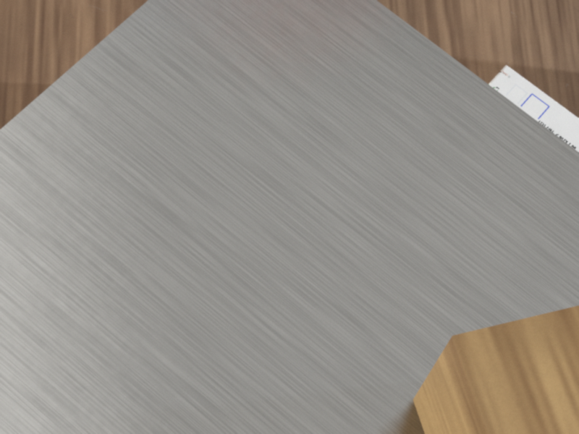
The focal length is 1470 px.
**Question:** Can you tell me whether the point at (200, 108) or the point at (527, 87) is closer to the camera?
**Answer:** The point at (200, 108)

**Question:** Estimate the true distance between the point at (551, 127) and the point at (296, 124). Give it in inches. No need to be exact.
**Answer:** 8 inches

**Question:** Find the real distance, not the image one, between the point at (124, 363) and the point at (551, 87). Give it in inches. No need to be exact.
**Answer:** 17 inches

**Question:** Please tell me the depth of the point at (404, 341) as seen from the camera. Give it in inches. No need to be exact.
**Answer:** 16 inches

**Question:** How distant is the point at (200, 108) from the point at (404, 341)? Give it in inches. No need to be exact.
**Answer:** 4 inches

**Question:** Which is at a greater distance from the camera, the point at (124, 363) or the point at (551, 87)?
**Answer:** The point at (551, 87)

